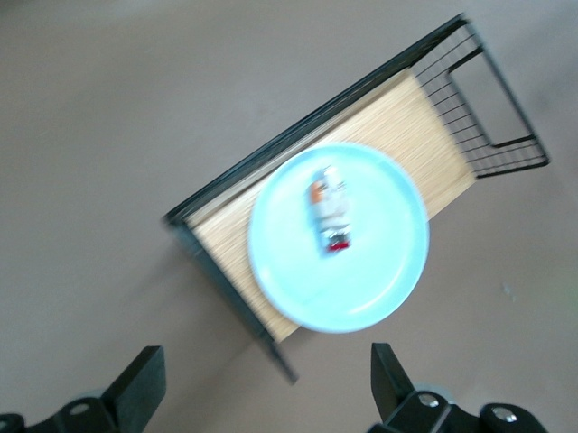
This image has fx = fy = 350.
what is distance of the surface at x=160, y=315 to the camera 47 centimeters
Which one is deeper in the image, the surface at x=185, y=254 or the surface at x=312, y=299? The surface at x=185, y=254
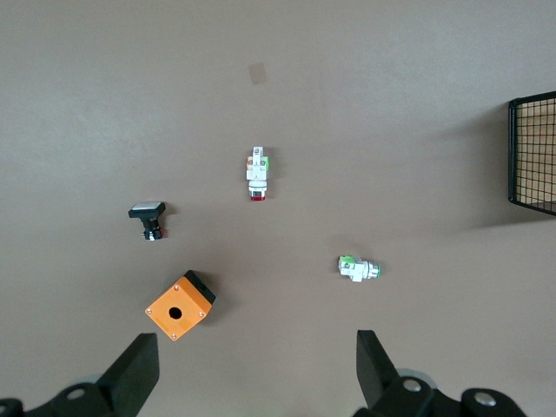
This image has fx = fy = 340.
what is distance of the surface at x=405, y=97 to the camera 51 centimeters
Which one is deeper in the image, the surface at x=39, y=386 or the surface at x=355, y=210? The surface at x=39, y=386
